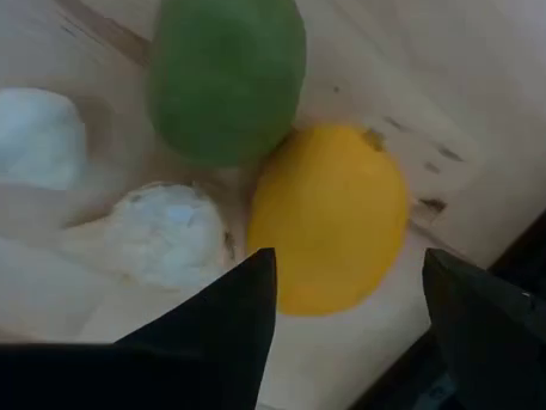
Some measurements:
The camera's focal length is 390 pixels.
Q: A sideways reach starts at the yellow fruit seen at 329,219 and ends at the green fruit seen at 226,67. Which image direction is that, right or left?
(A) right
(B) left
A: B
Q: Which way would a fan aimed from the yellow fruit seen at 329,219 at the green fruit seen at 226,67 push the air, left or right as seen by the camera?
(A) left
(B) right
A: A
